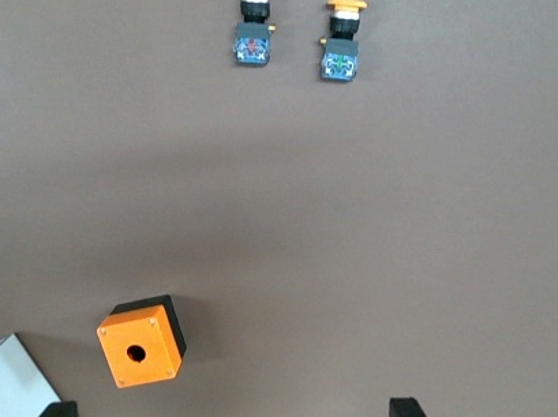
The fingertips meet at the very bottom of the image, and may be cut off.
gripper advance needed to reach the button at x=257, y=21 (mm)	389
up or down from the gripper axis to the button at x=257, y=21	up
